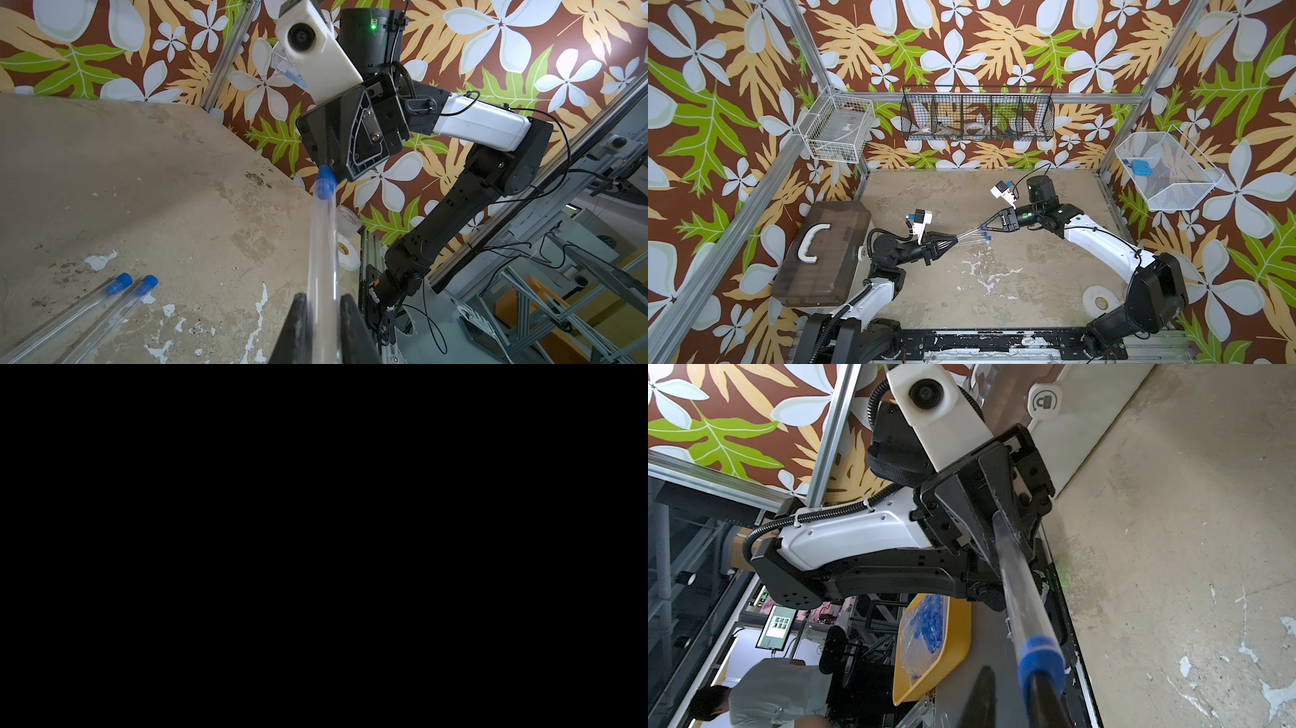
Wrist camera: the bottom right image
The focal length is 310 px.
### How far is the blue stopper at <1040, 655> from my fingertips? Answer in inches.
About 0.5 in

